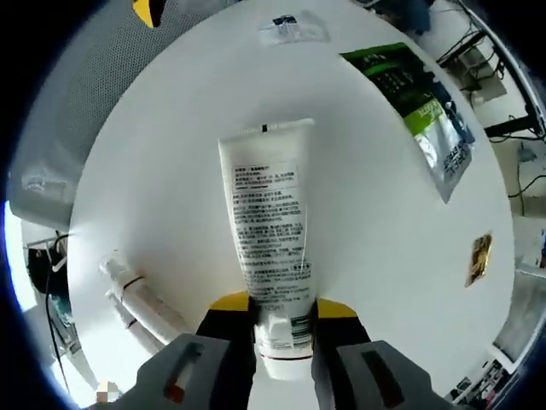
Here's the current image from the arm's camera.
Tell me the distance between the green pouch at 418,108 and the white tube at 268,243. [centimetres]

16.6 centimetres

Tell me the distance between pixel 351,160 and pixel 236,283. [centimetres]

11.7 centimetres

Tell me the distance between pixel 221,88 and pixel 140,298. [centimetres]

17.8 centimetres

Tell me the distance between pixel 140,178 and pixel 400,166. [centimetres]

20.8 centimetres

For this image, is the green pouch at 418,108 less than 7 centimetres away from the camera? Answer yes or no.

No

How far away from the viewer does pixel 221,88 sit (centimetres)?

10.8 centimetres

